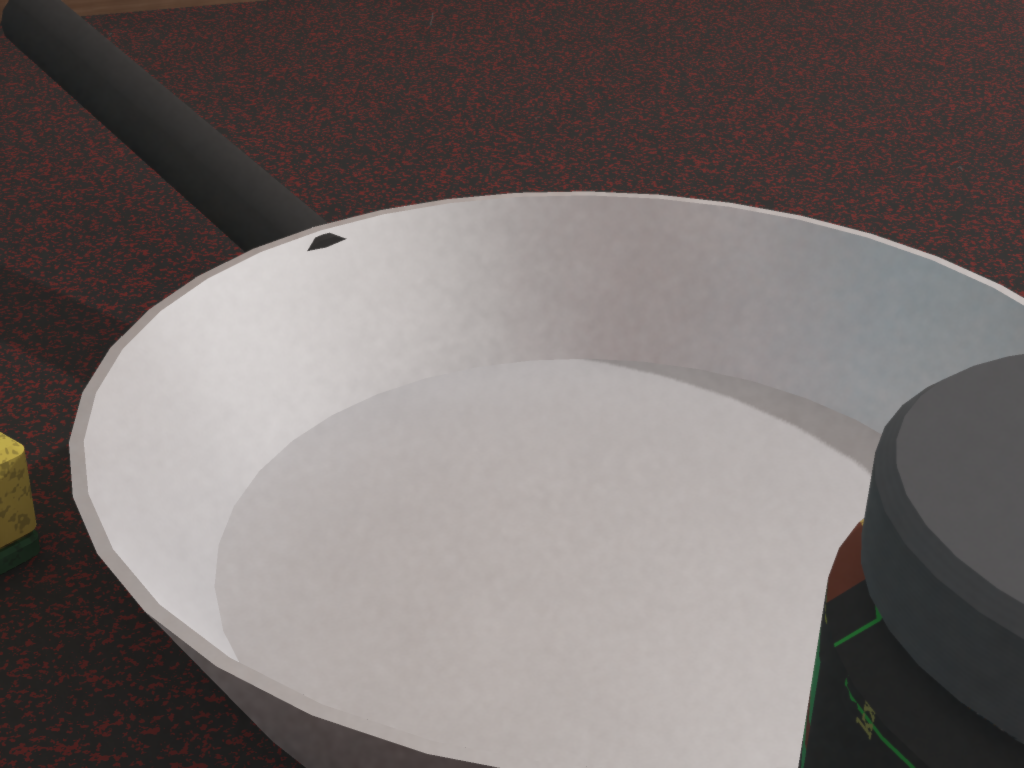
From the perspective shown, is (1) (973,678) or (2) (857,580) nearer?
(1) (973,678)

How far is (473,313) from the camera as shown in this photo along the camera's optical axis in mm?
433

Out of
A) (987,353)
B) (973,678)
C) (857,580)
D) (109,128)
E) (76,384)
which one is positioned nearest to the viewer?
(973,678)

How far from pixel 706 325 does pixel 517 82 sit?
26.5 cm

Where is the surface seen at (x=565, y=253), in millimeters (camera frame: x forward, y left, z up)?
(439, -16, 38)

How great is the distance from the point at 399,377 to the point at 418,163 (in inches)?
7.03

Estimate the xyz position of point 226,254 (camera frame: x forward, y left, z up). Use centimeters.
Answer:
(50.5, 9.5, 4.3)

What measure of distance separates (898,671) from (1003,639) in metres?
0.02

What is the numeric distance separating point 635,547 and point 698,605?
0.03m

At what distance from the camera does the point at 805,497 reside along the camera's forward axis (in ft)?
1.24

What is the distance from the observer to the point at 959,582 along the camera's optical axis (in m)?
0.15

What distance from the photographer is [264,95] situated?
2.115 feet

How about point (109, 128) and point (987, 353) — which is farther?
point (109, 128)

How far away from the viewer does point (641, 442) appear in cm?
40.0

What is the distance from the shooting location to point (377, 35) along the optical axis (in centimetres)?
72.4

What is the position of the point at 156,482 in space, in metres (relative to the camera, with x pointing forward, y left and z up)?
(0.340, 0.080, -0.022)

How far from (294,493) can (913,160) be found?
1.074 feet

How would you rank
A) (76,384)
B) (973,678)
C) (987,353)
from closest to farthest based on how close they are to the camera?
(973,678)
(987,353)
(76,384)

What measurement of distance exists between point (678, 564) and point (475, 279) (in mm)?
119

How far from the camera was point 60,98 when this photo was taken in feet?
2.08

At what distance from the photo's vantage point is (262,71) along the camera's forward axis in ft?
2.21

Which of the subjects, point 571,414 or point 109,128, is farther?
point 109,128

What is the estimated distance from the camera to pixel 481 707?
0.31 metres
